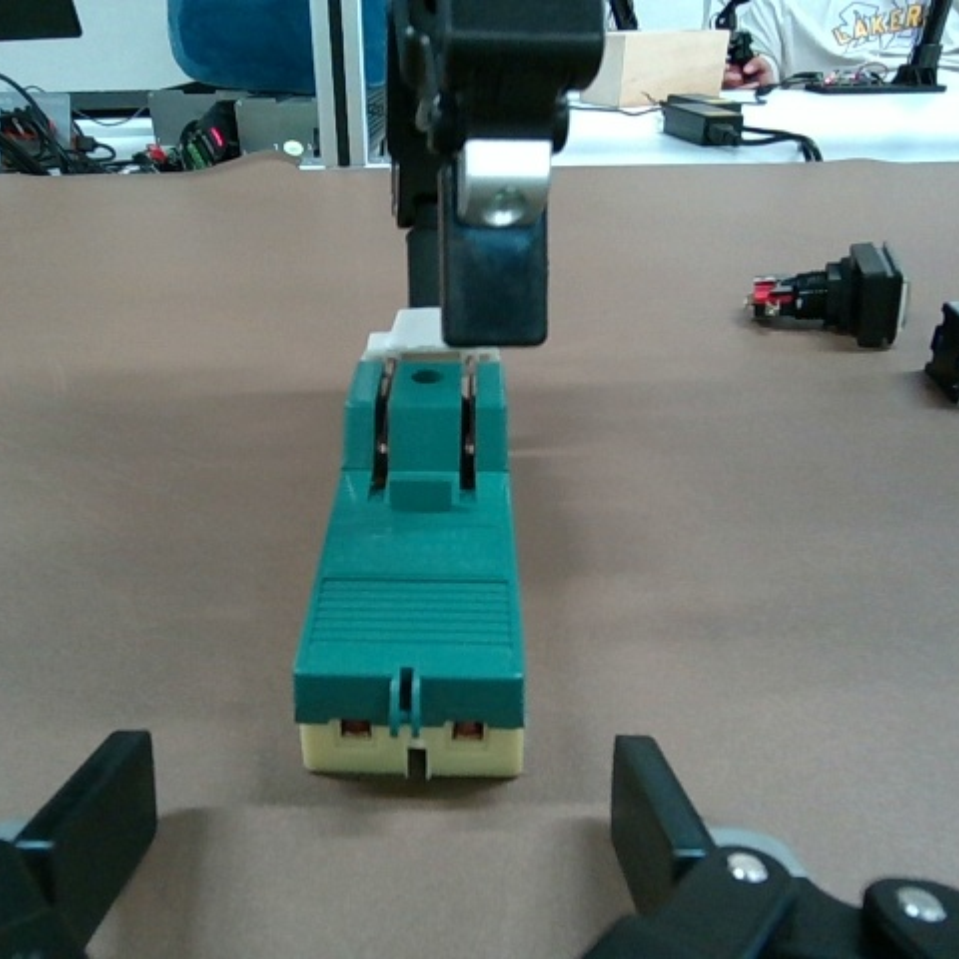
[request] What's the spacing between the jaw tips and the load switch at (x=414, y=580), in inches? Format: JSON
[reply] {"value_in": 1.7}
